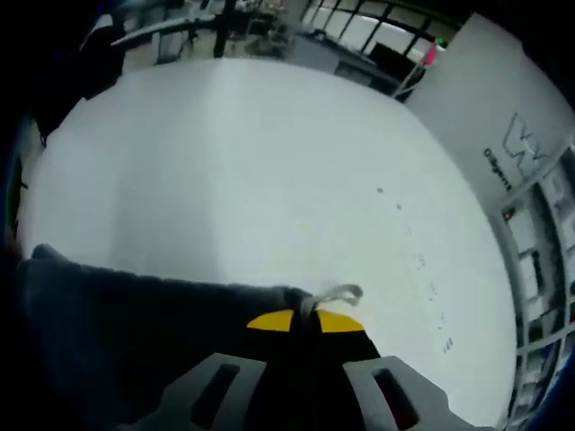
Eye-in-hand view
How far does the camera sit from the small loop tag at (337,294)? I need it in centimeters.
14.4 cm
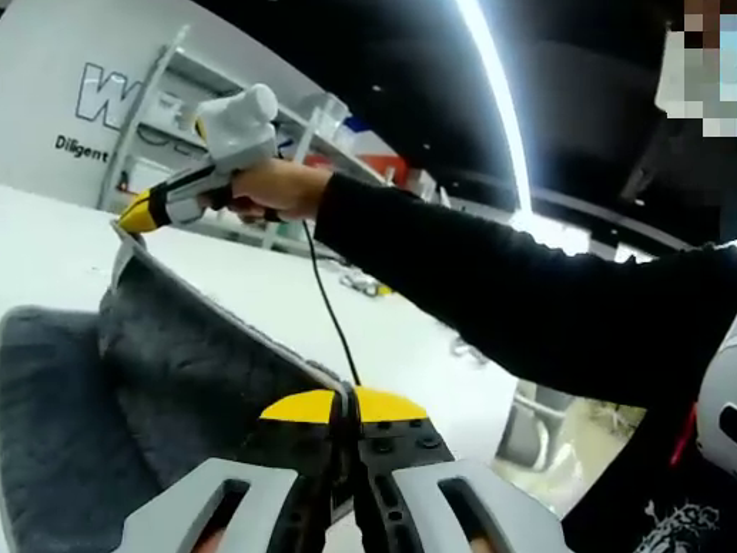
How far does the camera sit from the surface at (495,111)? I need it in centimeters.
283.6 cm
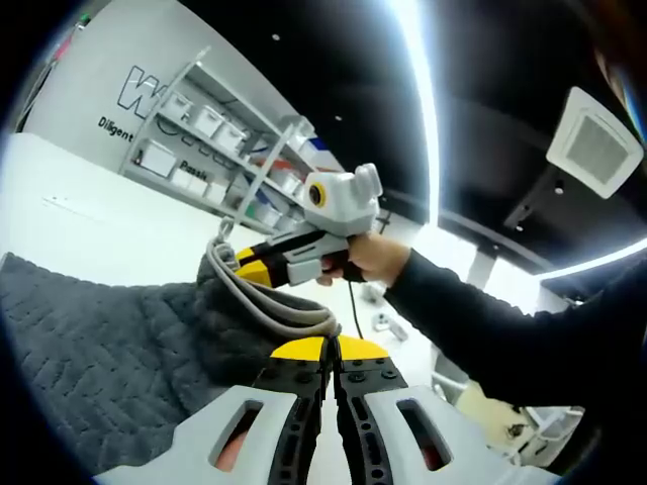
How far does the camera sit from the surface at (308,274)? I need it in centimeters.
23.4 cm
